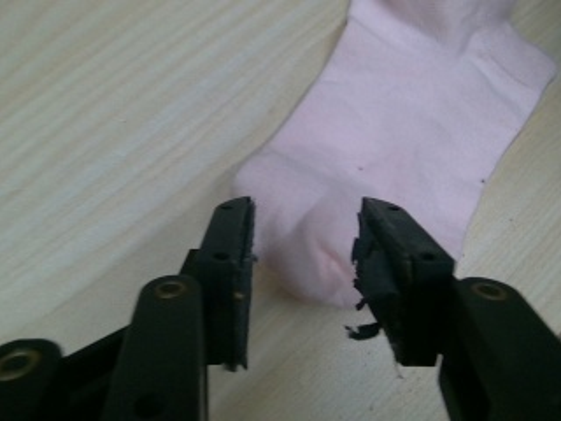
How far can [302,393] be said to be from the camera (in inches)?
5.21

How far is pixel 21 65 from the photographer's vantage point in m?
0.15

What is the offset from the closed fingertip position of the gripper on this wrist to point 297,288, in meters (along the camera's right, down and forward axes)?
(-0.002, 0.020, 0.019)

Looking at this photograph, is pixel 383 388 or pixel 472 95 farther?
pixel 472 95

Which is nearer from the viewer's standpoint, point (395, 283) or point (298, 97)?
point (395, 283)

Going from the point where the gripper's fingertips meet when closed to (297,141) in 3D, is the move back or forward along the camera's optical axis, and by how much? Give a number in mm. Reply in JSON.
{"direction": "forward", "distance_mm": 36}

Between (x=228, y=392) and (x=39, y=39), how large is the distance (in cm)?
15.3

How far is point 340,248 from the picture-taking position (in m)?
0.11

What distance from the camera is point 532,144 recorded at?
6.33 inches

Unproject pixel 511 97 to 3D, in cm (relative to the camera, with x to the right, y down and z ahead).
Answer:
(9.9, -4.9, 16.4)

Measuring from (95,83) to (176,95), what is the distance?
32 mm

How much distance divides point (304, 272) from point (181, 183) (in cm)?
6.0

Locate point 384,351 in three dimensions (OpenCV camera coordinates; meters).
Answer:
(0.038, 0.051, 0.138)

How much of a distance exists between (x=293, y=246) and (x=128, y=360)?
0.225 feet

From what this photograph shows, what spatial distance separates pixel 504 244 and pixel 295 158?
0.293ft

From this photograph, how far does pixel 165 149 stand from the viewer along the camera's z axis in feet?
0.47

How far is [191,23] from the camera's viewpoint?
0.16m

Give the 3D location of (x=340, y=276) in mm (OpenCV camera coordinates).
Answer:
(18, 20, 113)

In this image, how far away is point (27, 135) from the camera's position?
14.0 cm

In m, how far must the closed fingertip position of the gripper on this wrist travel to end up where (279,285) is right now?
0.03

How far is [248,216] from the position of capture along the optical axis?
0.298ft

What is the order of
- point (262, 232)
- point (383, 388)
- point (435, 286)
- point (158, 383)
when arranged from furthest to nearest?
point (383, 388), point (262, 232), point (435, 286), point (158, 383)

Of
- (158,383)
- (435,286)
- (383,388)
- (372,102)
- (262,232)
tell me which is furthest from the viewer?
(372,102)

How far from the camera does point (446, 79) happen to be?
0.16 m

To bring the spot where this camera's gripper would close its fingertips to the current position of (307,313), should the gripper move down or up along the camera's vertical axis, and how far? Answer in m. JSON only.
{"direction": "down", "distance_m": 0.030}

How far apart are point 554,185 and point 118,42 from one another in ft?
0.62

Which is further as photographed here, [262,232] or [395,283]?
[262,232]
